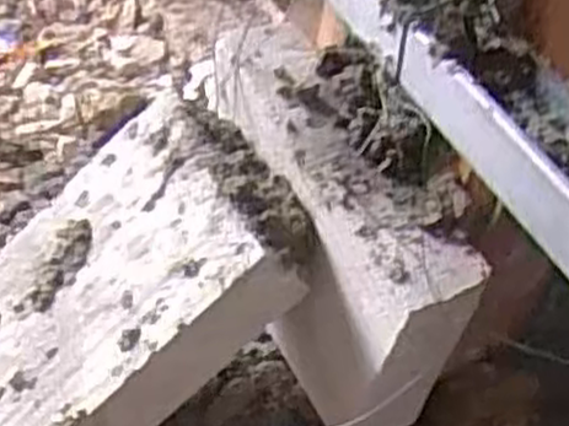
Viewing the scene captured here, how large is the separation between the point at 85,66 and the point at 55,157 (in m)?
0.155

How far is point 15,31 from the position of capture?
1.108m

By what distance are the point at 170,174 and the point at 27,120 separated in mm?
368

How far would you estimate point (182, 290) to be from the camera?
68.2 cm

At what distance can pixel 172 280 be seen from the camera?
2.262ft

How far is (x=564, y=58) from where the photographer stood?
2.002 feet

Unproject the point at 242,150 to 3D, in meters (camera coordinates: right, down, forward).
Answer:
(-0.033, -0.048, 0.731)

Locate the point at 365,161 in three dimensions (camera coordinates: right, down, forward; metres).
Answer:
(0.057, -0.036, 0.694)

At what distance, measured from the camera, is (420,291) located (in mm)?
623

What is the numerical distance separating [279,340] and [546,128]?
35.6 centimetres

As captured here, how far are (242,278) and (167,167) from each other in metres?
0.121

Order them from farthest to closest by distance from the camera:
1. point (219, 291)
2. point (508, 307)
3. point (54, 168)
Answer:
point (54, 168), point (508, 307), point (219, 291)

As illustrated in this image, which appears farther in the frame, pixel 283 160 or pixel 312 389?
pixel 312 389

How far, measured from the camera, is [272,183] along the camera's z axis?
0.714 meters

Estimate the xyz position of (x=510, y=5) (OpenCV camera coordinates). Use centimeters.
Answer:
(12.7, -11.7, 57.0)

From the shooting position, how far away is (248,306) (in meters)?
0.684

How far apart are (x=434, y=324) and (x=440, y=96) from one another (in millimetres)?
177

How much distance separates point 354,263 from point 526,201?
174mm

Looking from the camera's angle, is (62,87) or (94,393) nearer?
(94,393)

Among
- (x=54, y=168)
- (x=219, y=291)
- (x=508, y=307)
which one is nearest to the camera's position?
(x=219, y=291)

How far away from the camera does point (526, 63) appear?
0.577 metres

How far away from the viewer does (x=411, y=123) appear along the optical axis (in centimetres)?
67.9
